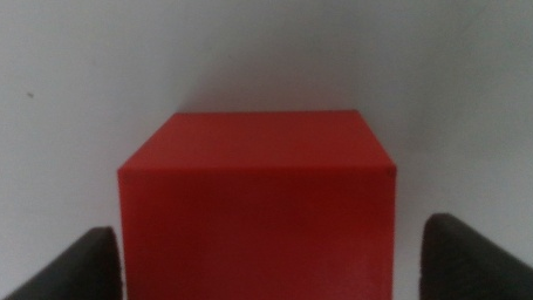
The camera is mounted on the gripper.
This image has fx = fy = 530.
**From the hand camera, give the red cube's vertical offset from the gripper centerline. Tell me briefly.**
Offset is 2.6 centimetres up.

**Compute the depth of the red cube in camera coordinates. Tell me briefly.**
I'd say 9.4 centimetres.

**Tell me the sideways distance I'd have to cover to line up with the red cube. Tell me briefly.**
Close to 0.5 centimetres left.

